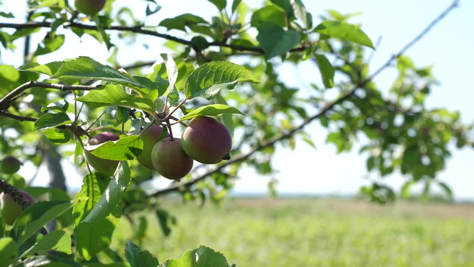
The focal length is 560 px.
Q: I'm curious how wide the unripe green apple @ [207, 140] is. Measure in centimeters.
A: About 5.1 cm, judging by the image.
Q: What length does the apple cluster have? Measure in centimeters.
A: That's around 14.9 cm.
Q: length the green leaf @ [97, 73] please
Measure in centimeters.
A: About 8.4 cm.
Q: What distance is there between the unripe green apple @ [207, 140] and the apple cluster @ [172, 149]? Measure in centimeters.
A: My estimate is 3.8 cm.
